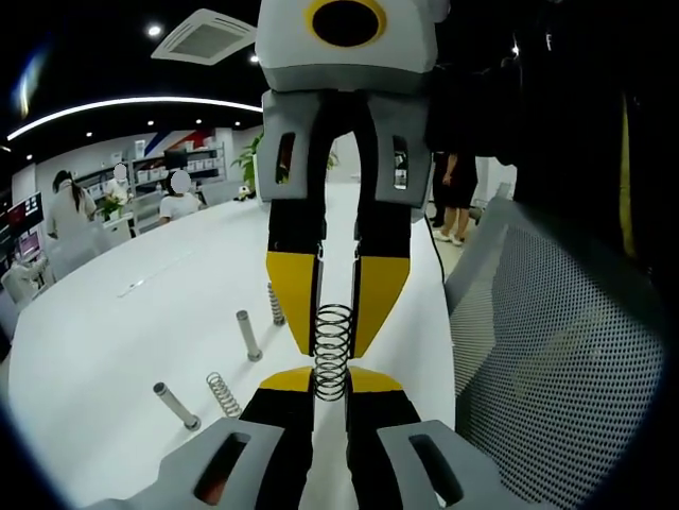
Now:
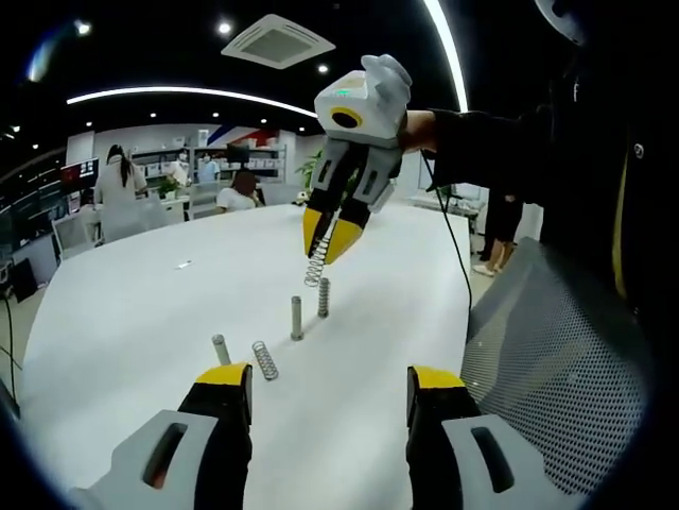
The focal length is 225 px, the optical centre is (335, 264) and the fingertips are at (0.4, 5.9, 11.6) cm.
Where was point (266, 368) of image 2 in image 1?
[226, 403]
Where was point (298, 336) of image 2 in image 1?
[256, 355]
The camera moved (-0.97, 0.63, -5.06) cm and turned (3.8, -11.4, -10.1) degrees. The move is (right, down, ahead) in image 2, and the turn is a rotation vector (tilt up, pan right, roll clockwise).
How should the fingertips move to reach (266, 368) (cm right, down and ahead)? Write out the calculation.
Same point in image 1: (226, 403)
Lens distortion: too large to triangulate
Estimated depth: about 21.5 cm
Right of the camera: about -7.4 cm
Down from the camera: about 11.1 cm
Offset = (right, down, depth) - fingertips = (-7.4, 11.1, 21.5) - (0.4, 5.9, 11.6) = (-7.8, 5.2, 9.9) cm
Between the fingers? no
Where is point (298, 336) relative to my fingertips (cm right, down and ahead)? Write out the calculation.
Same point in image 1: (256, 355)
Lens distortion: too large to triangulate
Estimated depth: about 26.9 cm
Right of the camera: about -4.6 cm
Down from the camera: about 9.0 cm
Offset = (right, down, depth) - fingertips = (-4.6, 9.0, 26.9) - (0.4, 5.9, 11.6) = (-5.0, 3.1, 15.3) cm
Between the fingers? no
